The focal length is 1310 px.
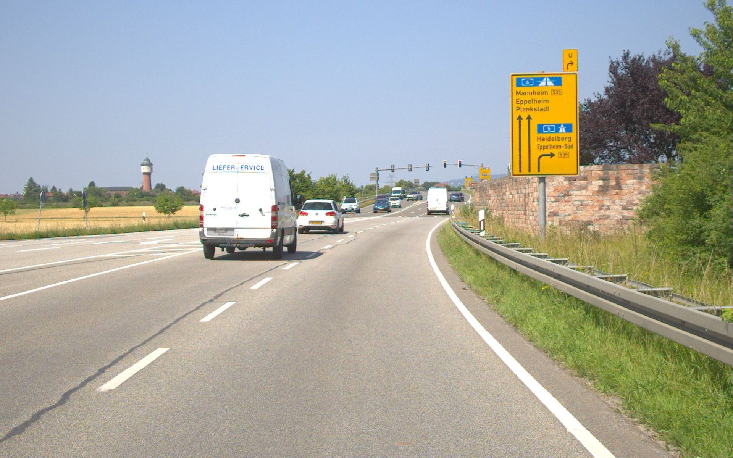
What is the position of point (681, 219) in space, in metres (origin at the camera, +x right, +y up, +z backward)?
(6.16, 0.10, -25.40)

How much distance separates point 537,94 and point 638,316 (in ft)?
85.2

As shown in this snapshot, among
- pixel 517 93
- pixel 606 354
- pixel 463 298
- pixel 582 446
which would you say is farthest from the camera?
pixel 517 93

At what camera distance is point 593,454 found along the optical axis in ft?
26.2

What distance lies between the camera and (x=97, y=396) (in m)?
10.2

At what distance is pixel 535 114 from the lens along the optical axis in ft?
121

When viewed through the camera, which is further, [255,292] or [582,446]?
[255,292]

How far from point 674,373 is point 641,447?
83.4 inches

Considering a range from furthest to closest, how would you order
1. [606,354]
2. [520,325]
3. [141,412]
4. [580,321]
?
[520,325]
[580,321]
[606,354]
[141,412]

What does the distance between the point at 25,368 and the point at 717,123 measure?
20.2m

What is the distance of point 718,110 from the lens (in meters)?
28.5

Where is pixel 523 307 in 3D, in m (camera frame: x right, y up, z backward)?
(2.13, -1.11, -17.55)

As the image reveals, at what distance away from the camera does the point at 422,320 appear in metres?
16.7

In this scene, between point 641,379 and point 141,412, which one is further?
point 641,379

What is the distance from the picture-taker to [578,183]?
4071 cm

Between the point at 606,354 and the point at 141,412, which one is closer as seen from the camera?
the point at 141,412

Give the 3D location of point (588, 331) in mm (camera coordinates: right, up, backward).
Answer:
(2364, -1113, -13749)

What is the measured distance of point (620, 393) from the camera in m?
10.4

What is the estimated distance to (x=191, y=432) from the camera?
28.7 feet

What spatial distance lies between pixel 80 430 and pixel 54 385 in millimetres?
2104

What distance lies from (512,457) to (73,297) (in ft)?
43.8

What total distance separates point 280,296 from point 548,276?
16.2 feet

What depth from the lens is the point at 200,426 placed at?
8.90 meters
